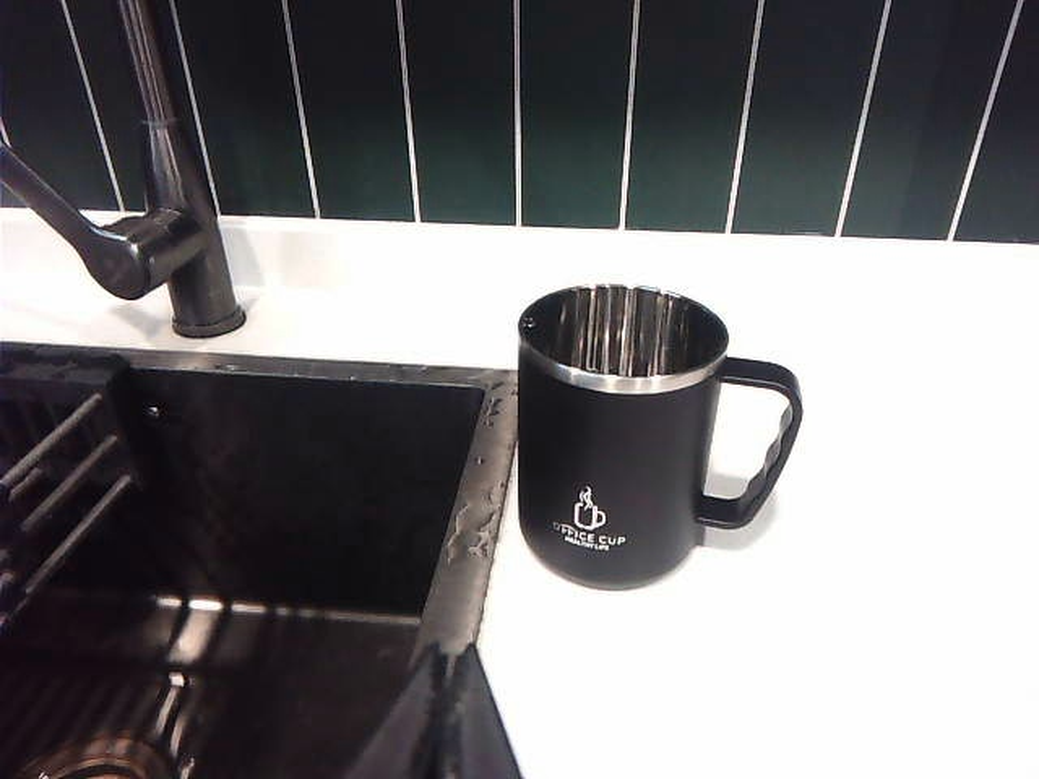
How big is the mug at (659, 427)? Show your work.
True span ≈ 12.3 cm
Endpoints: (658, 577), (661, 293)
Span in the image = √((661 − 658)² + (577 − 293)²) = 284 px
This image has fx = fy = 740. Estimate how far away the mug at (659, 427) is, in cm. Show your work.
Depth = focal length × true span / span in the image = 740 × 12.3 / 284 = 32.0 cm
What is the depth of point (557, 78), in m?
0.498
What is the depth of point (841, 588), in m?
0.323
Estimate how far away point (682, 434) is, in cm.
28.0
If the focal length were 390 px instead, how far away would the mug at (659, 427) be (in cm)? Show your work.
Depth = focal length × true span / span in the image = 390 × 12.3 / 284 = 16.9 cm
